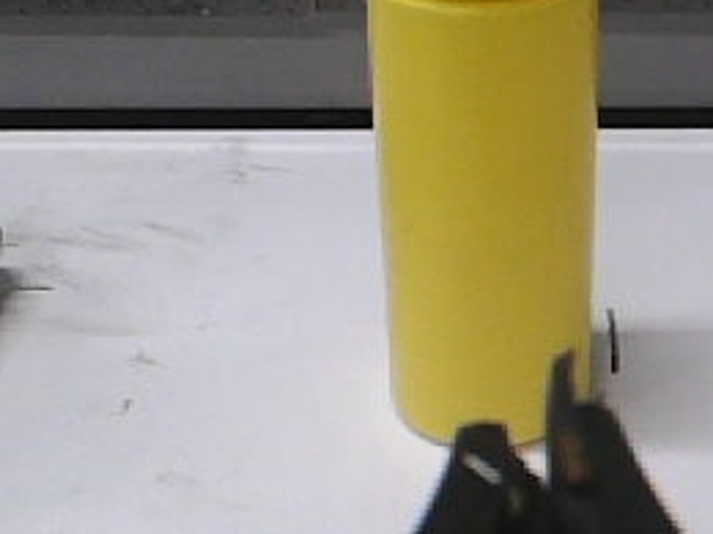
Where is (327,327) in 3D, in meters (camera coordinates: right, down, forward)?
(-0.010, 0.021, 0.473)

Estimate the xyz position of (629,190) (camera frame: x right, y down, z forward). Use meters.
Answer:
(0.111, -0.031, 0.541)

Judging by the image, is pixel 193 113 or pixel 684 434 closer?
pixel 684 434

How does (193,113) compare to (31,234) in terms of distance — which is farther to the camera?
(193,113)

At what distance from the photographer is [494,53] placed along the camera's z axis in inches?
13.22

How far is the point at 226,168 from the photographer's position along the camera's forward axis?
579mm

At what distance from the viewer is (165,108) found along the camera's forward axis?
622 mm

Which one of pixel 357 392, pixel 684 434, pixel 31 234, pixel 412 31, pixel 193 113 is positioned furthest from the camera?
pixel 193 113

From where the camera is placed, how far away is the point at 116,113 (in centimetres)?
62.6

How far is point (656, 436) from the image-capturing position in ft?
1.341

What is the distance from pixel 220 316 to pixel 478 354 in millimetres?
126

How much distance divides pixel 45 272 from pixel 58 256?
0.037 ft

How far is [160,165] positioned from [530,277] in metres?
0.254

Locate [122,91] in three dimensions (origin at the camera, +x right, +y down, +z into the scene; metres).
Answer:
(-0.105, -0.079, 0.619)

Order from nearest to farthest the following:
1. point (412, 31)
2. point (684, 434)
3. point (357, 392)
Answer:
point (412, 31) → point (684, 434) → point (357, 392)

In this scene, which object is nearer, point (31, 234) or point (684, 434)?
point (684, 434)

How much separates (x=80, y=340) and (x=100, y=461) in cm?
6.7

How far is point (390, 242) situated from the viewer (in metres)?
0.391

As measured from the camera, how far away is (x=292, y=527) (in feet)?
1.279

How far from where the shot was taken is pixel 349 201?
0.550 metres

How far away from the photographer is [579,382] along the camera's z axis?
0.403 metres

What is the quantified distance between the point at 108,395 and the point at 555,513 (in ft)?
1.203

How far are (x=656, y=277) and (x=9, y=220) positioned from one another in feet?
0.836
